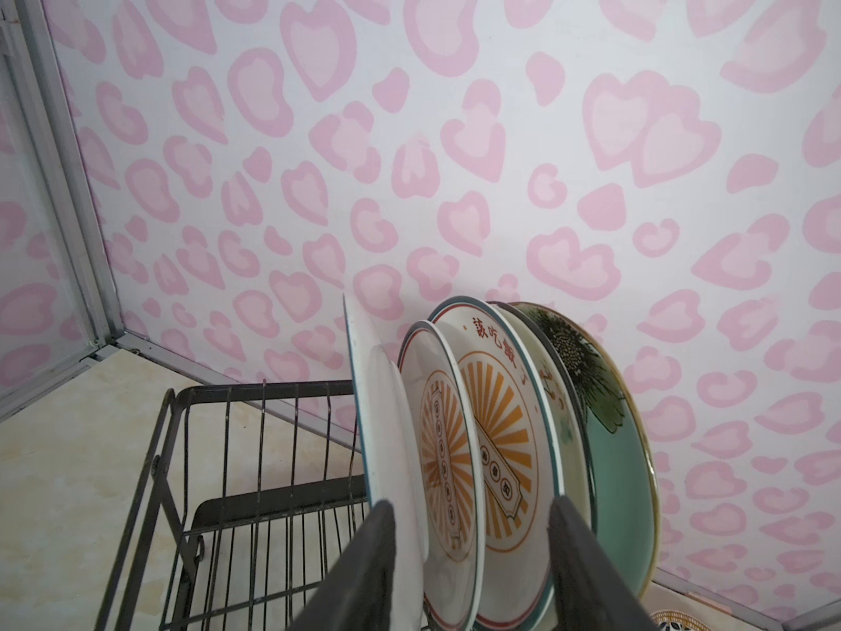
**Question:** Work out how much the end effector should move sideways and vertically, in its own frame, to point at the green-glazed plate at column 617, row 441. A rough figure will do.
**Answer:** Right by 3 inches, down by 2 inches

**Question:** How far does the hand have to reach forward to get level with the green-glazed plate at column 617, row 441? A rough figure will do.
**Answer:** Around 3 inches

